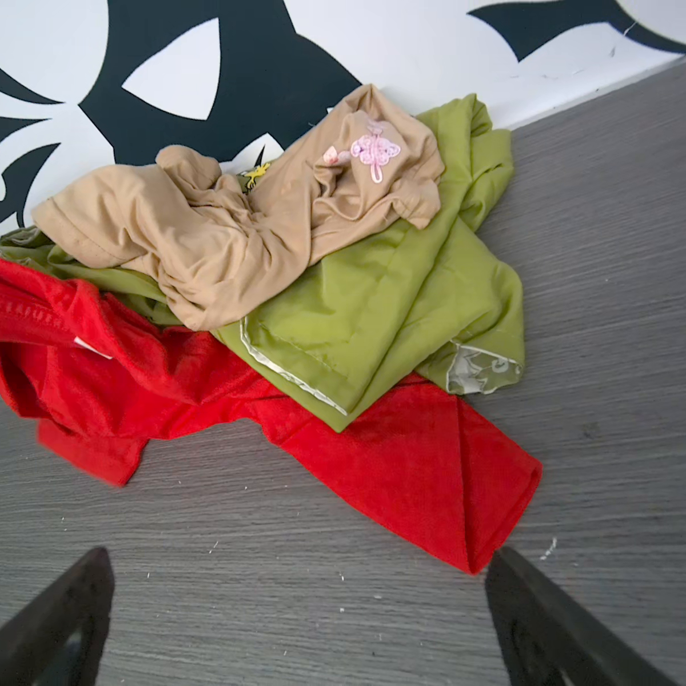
From the camera's view, the hand is located, with respect to the beige cloth at pixel [165, 220], on the right.
From the green cloth at pixel [409, 301], the jaws are off to the left as seen in the photo.
Best lateral move for the gripper to clear the red cloth at pixel [425, 467]: left.
Looking at the image, the red cloth at pixel [425, 467] is positioned relative to the beige cloth at pixel [165, 220] in this vertical direction: down.
Sliding the red cloth at pixel [425, 467] over to the green cloth at pixel [409, 301] would move it in the image in this vertical direction: up.
